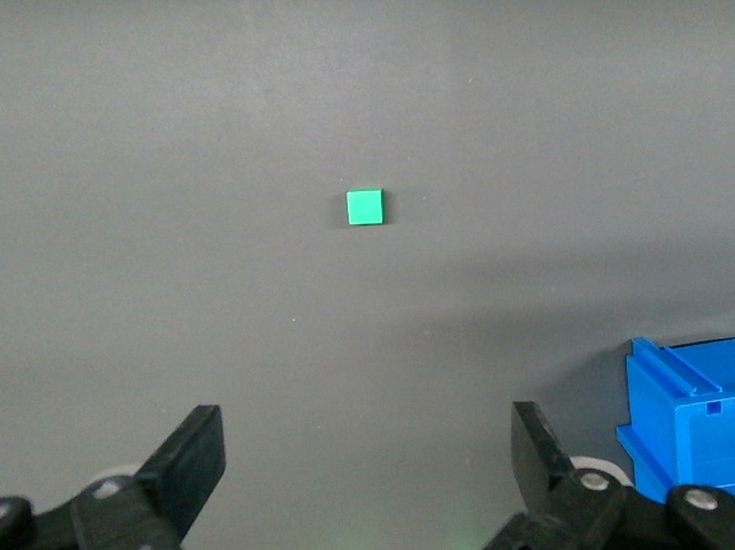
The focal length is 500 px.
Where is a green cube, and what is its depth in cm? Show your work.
Pixel: (366, 205)
Edges: (348, 207), (382, 207)
Size in pixels = 382 - 348 = 34 px
Physical size: about 3.8 cm
Distance from the camera = focal length * physical size / size in pixels = 500 * 3.8 / 34 = 55.9 cm
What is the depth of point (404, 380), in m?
0.604
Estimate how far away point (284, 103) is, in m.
0.542
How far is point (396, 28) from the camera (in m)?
0.525
